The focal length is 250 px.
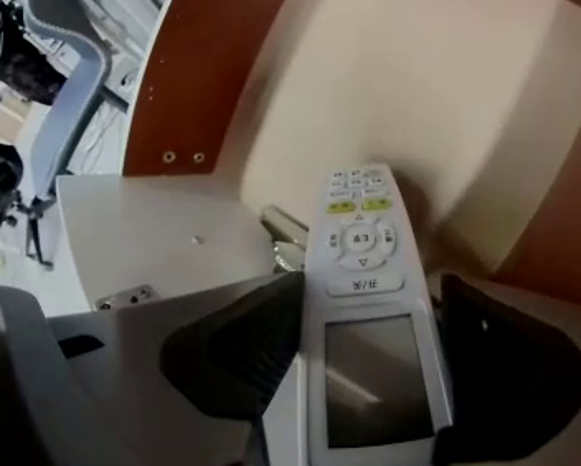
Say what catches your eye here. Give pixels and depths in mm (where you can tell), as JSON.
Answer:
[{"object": "open drawer", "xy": [491, 85]}, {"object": "white remote control", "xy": [362, 366], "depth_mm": 80}]

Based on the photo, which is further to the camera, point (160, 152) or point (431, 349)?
point (160, 152)

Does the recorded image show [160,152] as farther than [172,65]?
Yes

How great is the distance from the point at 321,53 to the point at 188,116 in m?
0.125

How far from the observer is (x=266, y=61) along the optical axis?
0.186 metres

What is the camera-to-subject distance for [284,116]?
0.617 ft

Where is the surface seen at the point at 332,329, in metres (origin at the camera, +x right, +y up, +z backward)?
(0.013, -0.034, -0.090)

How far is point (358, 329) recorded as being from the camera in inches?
3.39

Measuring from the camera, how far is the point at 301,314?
99mm

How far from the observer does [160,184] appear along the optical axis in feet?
0.728

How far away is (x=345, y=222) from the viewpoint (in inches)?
4.19

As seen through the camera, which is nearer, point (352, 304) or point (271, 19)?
point (352, 304)

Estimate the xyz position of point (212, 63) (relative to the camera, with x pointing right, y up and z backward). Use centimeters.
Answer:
(-7.3, 13.1, -17.8)

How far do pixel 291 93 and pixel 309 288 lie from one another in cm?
15.0

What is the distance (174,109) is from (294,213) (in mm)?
132

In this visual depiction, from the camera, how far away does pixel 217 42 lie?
167mm

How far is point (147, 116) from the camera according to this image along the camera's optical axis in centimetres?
18.5

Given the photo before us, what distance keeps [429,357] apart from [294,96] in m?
0.185
